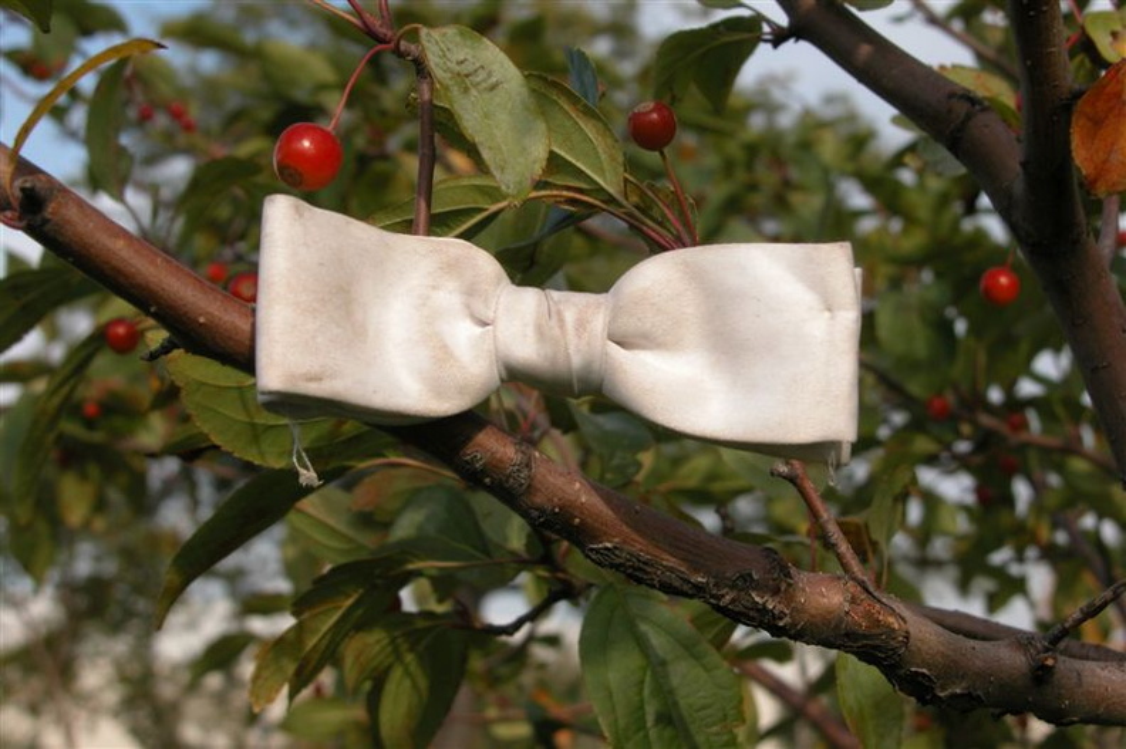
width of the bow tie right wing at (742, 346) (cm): 5
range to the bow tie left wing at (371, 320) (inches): 14
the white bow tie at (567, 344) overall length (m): 0.11
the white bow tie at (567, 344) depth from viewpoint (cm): 36
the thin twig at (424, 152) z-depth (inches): 14
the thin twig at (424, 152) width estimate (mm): 3
